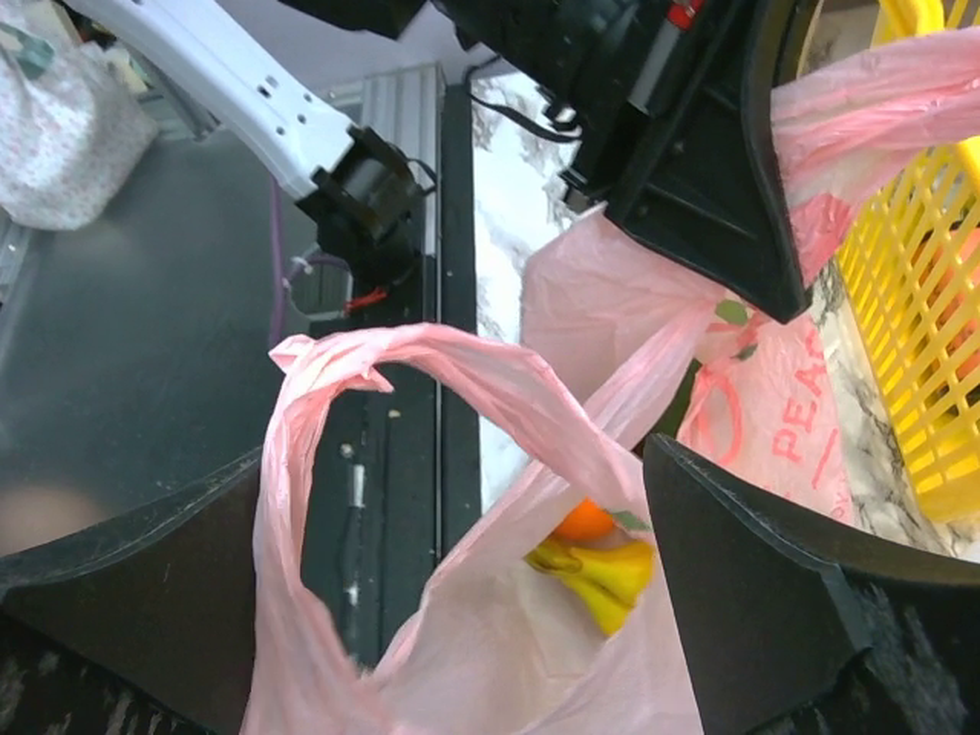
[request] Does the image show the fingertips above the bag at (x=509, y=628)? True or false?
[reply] true
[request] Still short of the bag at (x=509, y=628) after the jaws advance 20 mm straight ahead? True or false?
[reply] true
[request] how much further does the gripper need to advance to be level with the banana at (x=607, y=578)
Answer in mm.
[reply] 62 mm
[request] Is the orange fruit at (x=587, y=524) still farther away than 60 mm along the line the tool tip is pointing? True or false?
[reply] true
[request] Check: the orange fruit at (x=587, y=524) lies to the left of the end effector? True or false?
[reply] false
